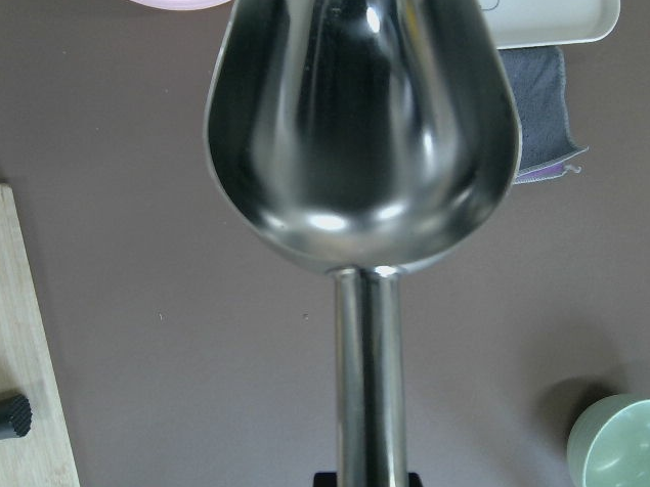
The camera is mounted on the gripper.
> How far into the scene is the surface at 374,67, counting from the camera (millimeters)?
155 millimeters
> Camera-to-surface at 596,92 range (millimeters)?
472 millimeters
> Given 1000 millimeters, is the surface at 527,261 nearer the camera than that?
yes
